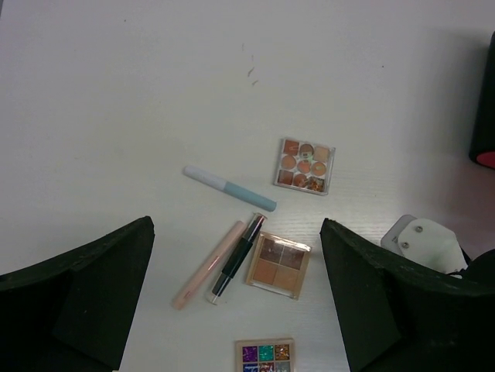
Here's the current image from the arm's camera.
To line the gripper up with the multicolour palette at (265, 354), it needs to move 2.5 centimeters right.
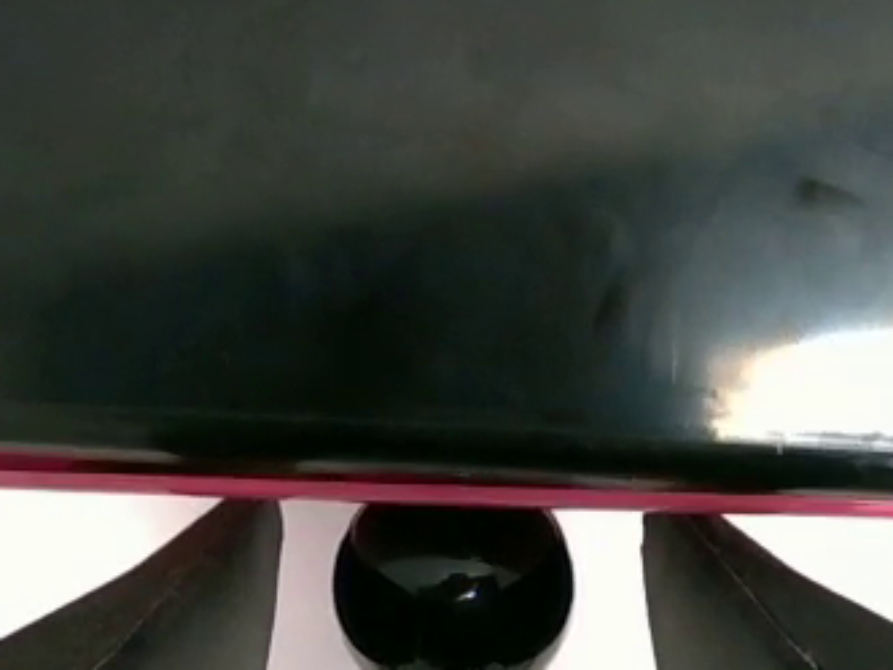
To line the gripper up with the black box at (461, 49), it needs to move 0.1 centimeters right.
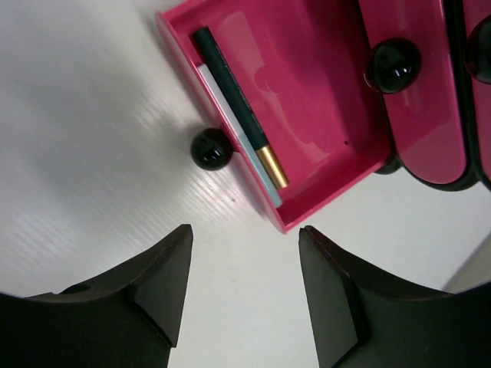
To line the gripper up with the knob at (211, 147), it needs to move 2.3 centimeters left.
